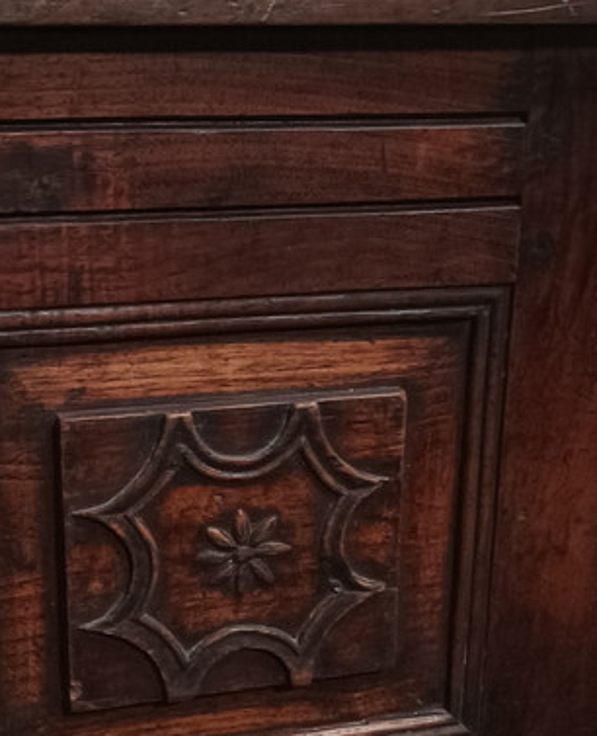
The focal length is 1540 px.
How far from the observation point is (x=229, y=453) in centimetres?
87

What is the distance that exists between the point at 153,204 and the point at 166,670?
277 millimetres

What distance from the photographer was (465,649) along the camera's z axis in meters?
0.95

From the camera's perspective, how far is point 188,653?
2.97ft

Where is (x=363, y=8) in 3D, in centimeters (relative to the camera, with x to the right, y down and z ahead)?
(3, -18, 78)

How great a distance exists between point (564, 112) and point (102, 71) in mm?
254

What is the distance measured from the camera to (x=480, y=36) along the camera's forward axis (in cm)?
83

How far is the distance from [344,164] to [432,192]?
53 mm

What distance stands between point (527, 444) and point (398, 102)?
0.71 ft

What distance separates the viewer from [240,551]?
891 millimetres

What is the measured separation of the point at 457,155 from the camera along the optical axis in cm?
85

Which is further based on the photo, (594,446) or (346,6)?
(594,446)

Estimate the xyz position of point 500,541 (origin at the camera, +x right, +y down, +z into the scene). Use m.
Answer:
(0.12, 0.11, 0.93)

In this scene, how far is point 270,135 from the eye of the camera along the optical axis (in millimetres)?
824

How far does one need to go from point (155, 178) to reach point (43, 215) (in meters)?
0.06

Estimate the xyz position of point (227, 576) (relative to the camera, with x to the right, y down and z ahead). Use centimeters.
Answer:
(-4, 12, 90)

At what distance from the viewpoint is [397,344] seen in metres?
0.89

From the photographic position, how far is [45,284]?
0.81 meters

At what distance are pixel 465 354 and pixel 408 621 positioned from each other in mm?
172
